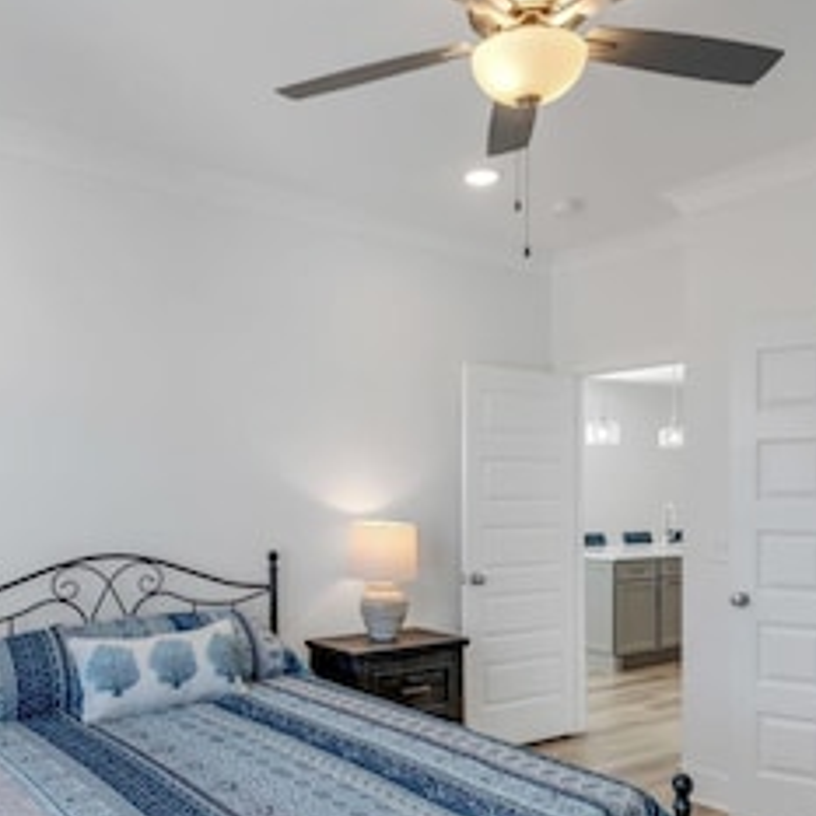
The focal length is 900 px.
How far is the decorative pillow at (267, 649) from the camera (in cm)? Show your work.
Endpoints: (239, 609), (258, 681)
Physical size: about 30.2 cm
Size in pixels = sqrt((258 - 239)^2 + (681 - 609)^2) = 74 px
Distance = focal length * physical size / size in pixels = 900 * 30.2 / 74 = 367.3 cm
